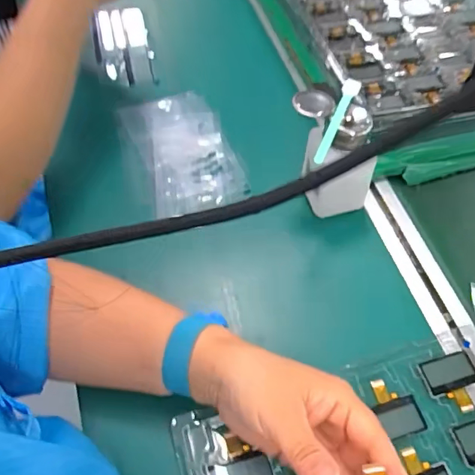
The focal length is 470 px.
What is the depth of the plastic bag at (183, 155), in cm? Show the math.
Opposite edges: (161, 98), (206, 209)
True span across the view ~ 12.9 cm
Span in the image = sqrt((206 - 161)**2 + (209 - 98)**2) = 120 px
Depth = focal length * true span / span in the image = 470 * 12.9 / 120 = 50.5 cm
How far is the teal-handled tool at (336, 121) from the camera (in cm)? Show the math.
Opposite edges: (356, 80), (314, 164)
True span across the view ~ 7.9 cm
Span in the image = sqrt((356 - 314)**2 + (164 - 80)**2) = 94 px
Depth = focal length * true span / span in the image = 470 * 7.9 / 94 = 39.5 cm
